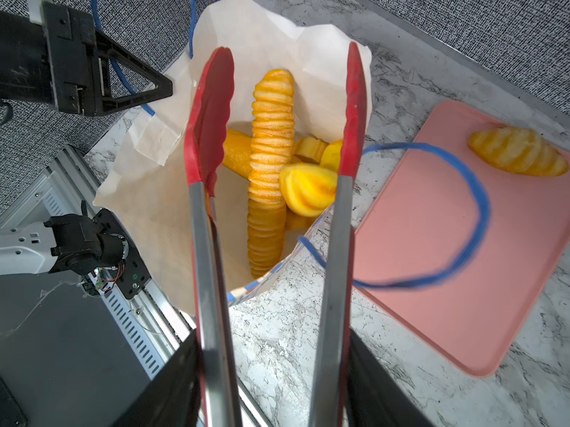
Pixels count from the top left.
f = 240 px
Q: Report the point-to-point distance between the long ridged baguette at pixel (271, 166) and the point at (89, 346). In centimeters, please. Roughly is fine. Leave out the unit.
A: 53
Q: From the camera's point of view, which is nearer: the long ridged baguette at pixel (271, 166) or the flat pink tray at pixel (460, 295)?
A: long ridged baguette
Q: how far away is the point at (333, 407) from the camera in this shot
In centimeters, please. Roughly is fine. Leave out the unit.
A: 7
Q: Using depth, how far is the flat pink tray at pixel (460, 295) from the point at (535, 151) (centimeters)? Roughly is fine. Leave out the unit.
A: 24
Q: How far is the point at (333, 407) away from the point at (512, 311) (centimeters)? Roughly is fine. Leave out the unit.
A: 48
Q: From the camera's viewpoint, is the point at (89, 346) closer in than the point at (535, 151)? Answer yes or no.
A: no
